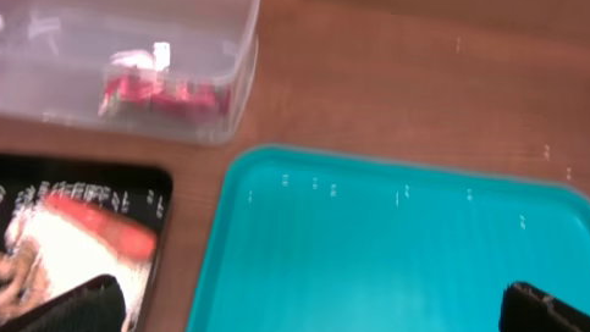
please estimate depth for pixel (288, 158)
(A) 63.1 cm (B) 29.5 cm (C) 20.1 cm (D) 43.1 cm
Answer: D
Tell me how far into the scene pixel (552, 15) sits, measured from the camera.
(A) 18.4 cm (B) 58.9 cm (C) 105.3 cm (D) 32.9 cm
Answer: B
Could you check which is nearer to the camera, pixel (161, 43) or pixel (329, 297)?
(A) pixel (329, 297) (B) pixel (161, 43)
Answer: A
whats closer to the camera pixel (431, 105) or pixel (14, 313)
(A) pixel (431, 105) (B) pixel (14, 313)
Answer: B
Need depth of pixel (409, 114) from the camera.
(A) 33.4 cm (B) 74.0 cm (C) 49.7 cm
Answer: C
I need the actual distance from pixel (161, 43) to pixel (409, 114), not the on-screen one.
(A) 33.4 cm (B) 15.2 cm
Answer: A
